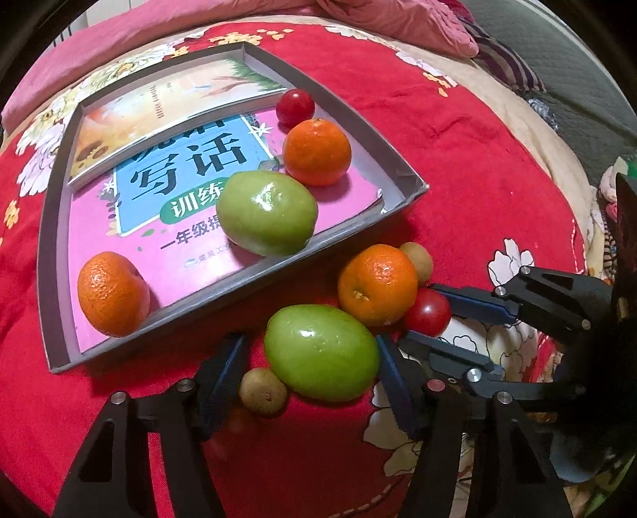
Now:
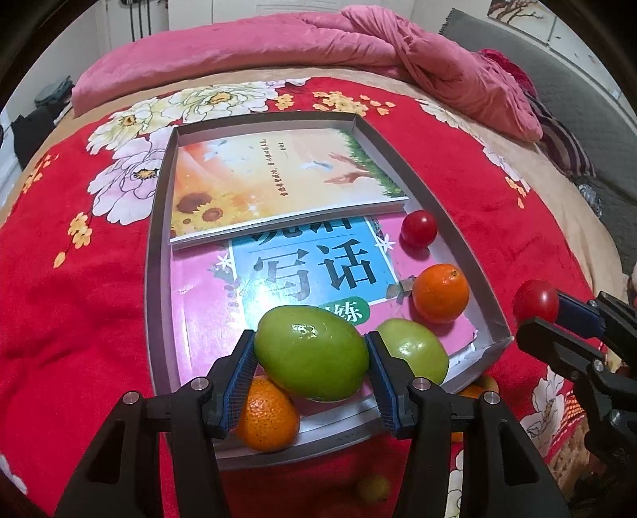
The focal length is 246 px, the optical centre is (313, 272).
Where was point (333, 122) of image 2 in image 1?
[222, 54]
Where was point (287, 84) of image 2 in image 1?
[186, 39]
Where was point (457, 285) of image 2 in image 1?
[322, 130]
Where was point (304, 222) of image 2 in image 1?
[177, 133]
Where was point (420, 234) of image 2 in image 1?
[293, 109]
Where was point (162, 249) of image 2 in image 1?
[62, 194]
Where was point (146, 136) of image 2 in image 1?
[61, 120]
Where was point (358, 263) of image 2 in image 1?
[228, 150]
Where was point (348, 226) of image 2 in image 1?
[222, 124]
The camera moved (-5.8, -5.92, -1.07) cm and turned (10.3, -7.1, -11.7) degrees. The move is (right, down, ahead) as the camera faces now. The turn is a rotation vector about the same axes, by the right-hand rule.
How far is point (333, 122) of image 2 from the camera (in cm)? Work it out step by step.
Match in image 1: (222, 54)
Lens distortion: too large to triangulate
Depth by eye ≈ 26.3 cm
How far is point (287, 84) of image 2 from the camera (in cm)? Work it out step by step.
Match in image 1: (186, 39)
Lens distortion: too large to triangulate
Depth by eye ≈ 32.4 cm
